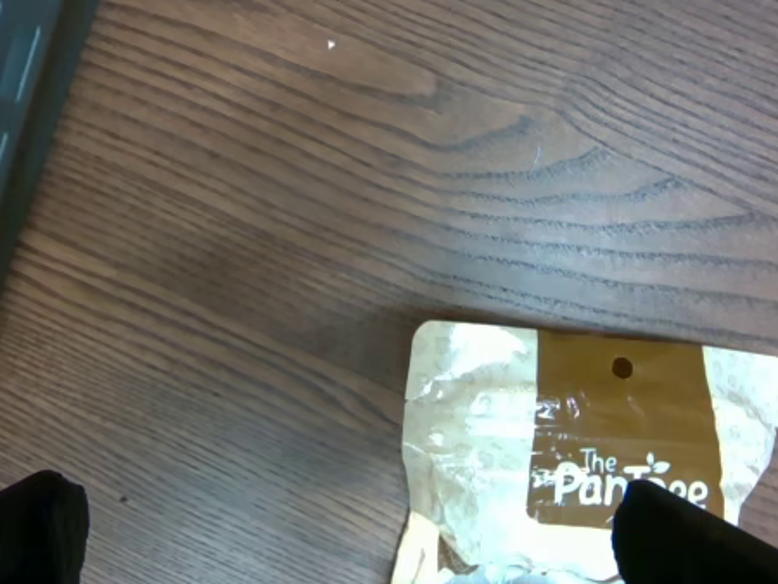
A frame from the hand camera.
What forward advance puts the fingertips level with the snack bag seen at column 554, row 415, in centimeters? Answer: The snack bag seen at column 554, row 415: 8.5cm.
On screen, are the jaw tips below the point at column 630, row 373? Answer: Yes.
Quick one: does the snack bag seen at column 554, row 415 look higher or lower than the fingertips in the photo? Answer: The snack bag seen at column 554, row 415 is higher in the photo.
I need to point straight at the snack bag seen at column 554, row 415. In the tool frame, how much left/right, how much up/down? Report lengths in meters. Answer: Shift 0.072m right and 0.045m down.
